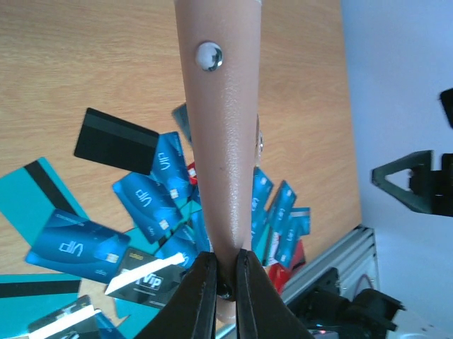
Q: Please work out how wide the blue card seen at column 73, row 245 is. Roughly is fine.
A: Approx. 2 inches.
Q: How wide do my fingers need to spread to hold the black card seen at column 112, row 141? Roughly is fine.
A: Approx. 2 inches.
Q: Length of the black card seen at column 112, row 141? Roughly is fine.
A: Approx. 3 inches.
